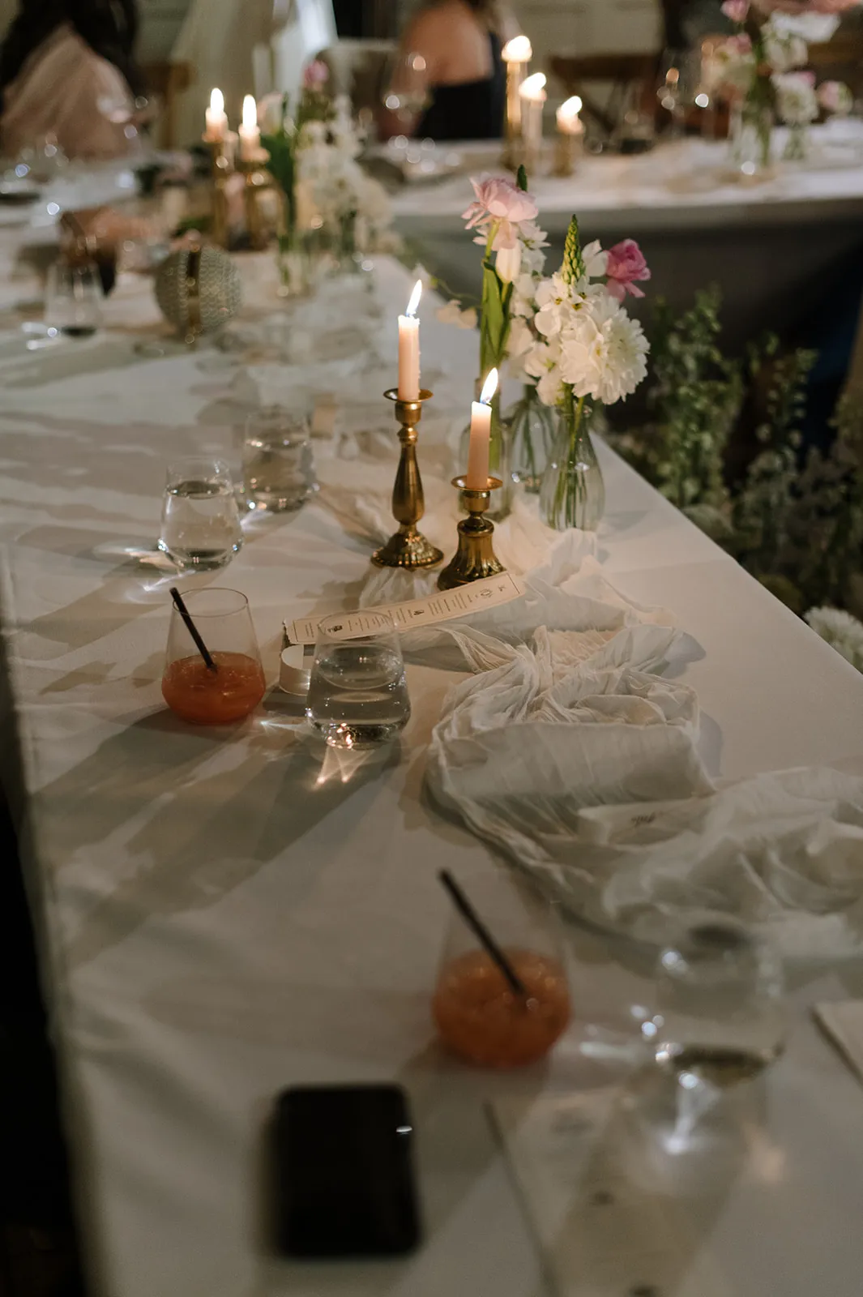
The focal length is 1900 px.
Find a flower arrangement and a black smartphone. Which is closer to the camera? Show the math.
Flower arrangement: pixel (586, 365), depth ≈ 163.6 cm
Black smartphone: pixel (345, 1171), depth ≈ 105.2 cm
Compare the depths: 105.2 < 163.6
Closer to the camera: black smartphone
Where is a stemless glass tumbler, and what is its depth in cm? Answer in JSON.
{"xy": [486, 987], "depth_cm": 112.1}
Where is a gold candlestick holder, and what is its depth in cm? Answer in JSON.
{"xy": [407, 496], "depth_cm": 174.4}
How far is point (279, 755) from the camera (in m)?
1.418
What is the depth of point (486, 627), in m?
1.577
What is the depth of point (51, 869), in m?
1.284
